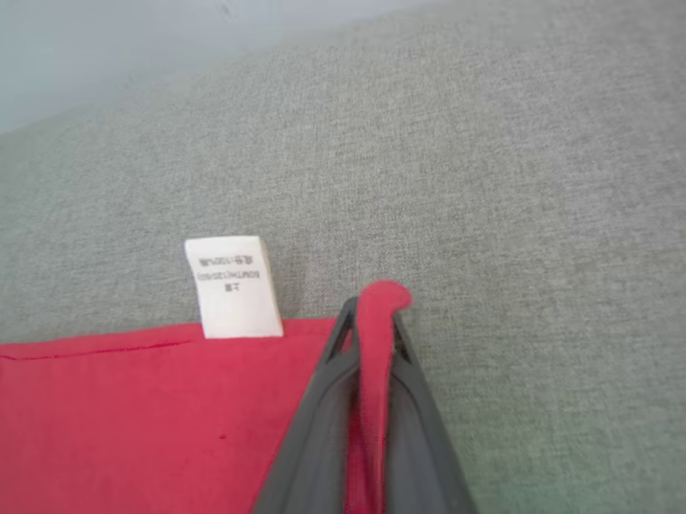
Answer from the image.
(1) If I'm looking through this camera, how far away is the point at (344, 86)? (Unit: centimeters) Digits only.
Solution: 17.9
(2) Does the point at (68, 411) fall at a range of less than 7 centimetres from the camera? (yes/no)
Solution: no
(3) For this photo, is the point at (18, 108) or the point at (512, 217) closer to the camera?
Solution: point at (512, 217)
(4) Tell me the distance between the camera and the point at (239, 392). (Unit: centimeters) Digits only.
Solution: 11.5
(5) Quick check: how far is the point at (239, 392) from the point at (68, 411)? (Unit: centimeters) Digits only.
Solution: 6.7
